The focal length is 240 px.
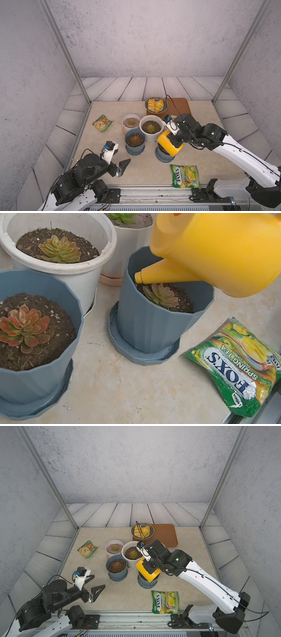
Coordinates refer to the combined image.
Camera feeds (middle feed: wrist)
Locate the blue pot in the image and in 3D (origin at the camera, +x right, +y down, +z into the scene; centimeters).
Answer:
(155,327), at (1.8, 1.1, 34.2)

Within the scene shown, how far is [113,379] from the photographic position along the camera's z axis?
1.238 ft

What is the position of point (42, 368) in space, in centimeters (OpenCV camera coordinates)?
(-9.4, 4.5, 22.1)

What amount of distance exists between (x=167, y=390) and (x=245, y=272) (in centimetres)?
21.2

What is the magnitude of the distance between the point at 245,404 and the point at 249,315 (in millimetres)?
221

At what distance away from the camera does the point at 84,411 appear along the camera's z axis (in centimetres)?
33.5

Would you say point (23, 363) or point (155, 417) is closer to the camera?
point (23, 363)

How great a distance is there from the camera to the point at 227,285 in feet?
0.923

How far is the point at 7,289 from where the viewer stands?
281 millimetres

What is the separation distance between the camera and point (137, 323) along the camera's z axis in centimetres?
35.0

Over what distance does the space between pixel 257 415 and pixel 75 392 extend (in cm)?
29.7

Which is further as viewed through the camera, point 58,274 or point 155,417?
point 155,417

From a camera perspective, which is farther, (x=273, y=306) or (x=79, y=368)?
(x=273, y=306)

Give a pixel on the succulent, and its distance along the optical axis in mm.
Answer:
(160,295), 384 mm

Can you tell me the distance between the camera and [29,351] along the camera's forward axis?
250 mm

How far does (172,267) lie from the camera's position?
291 millimetres

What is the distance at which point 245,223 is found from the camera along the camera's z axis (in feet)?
0.796

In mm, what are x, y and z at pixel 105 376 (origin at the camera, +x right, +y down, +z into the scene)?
(-56, 85, 374)

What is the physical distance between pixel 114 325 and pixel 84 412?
14.7 centimetres
